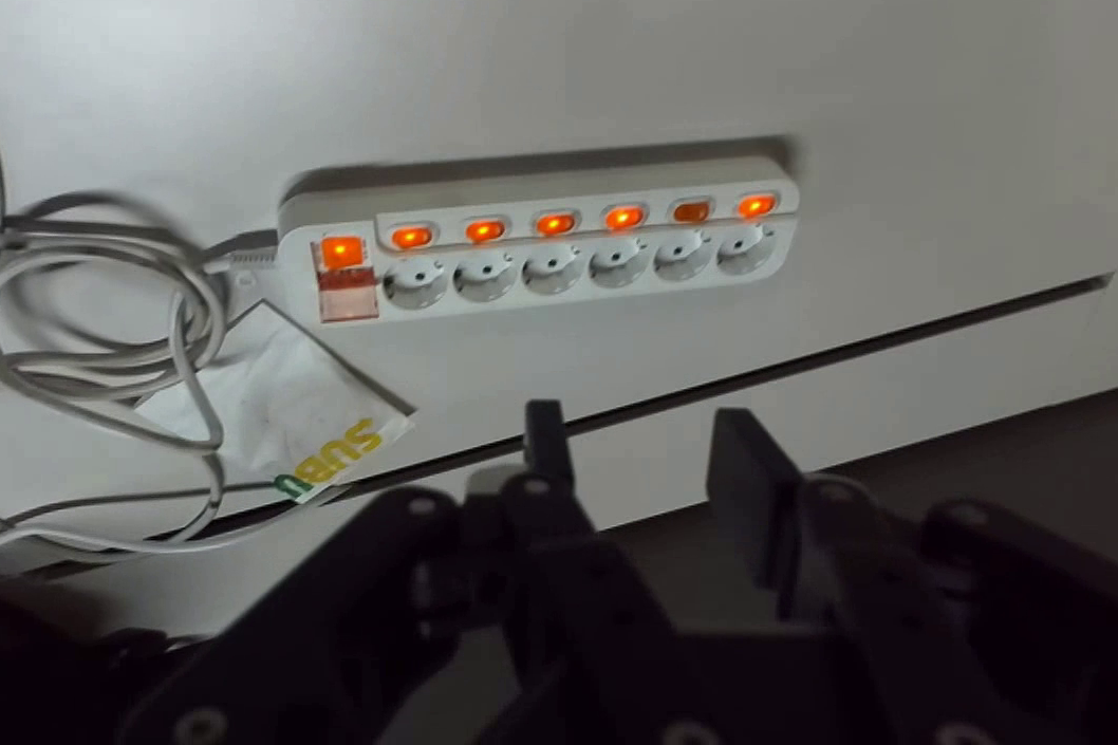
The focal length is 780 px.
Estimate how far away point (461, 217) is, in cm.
43.9
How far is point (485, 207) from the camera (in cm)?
43.9
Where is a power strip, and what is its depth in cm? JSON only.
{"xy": [539, 244], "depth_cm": 45.7}
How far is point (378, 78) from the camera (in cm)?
41.0
